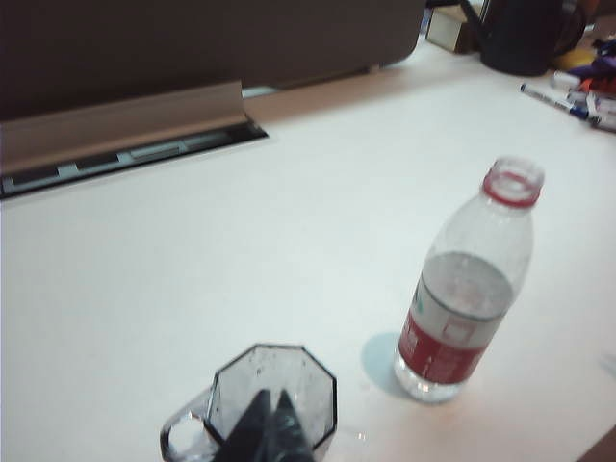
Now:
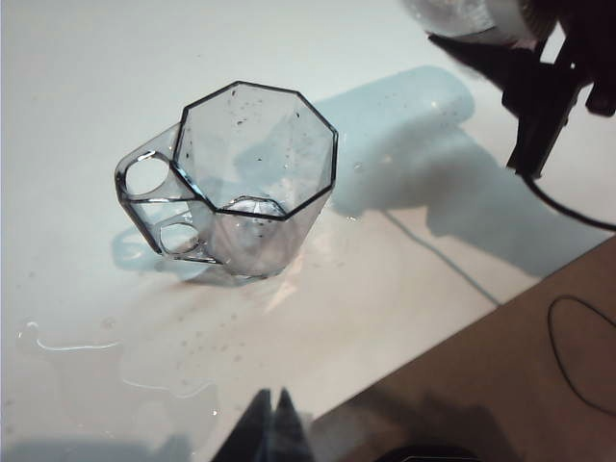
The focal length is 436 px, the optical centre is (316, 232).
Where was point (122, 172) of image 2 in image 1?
[166, 432]
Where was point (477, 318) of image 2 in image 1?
out of view
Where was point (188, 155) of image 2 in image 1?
[217, 409]
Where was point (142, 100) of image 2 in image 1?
[179, 345]
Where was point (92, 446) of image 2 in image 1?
out of view
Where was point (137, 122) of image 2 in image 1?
[174, 366]
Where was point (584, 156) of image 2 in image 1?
[565, 352]
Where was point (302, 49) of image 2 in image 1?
[307, 284]
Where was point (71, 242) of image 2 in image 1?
out of view
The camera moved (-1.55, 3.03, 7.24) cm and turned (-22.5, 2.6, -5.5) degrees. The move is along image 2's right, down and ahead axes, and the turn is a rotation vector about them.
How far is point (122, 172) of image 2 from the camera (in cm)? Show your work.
Same point in image 1: (166, 432)
Lens distortion: small
With the camera's turn undone = (166, 432) rotated by (22.5, -2.6, 5.5) degrees = (148, 235)
Disparity in y = 235 − 172 = 63 px
Pixels from centre = 235 − 232 = 3 px
Depth = (focal length × move down − pixels from centre × move ahead) / disparity = (436 × 3.03 − 3 × 7.24) / 63 = (1321.08 − 21.72) / 63 = 1299.36 / 63 = 20.6 cm
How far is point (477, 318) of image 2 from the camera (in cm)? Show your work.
Same point in image 1: out of view, so can't triangulate
Depth by eye ≈ 30.0 cm
